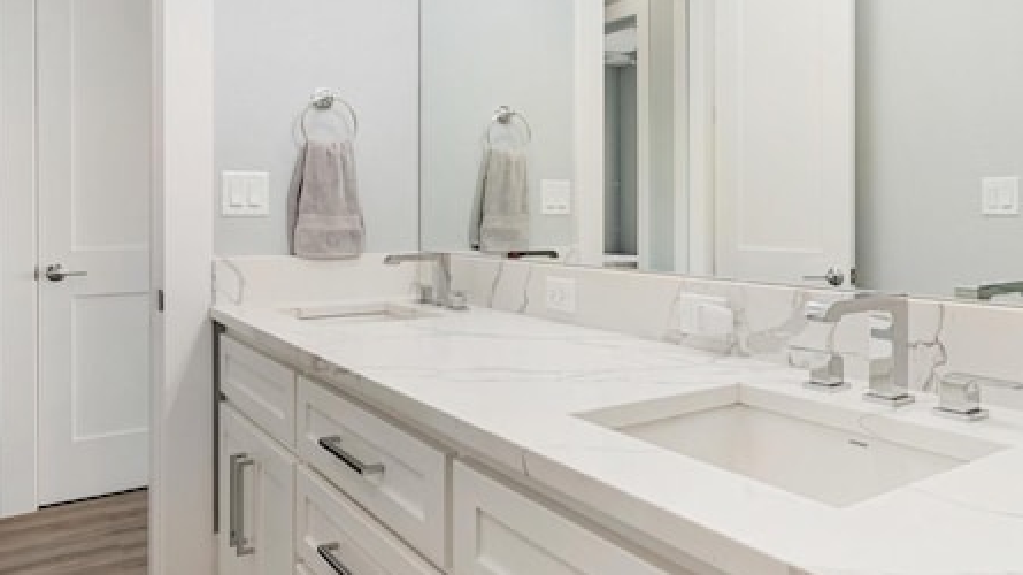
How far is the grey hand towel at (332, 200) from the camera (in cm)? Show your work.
Opposite edges: (328, 140), (327, 260)
Physical span: about 30.7 cm
Apparent span = sqrt((328 - 327)^2 + (260 - 140)^2) = 120 px
Focal length: about 870 px
Distance = focal length * physical span / apparent span = 870 * 30.7 / 120 = 222.6 cm
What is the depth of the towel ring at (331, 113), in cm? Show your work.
Opposite edges: (297, 120), (359, 120)
Physical span: about 16.1 cm
Apparent span = 359 - 297 = 62 px
Distance = focal length * physical span / apparent span = 870 * 16.1 / 62 = 225.9 cm
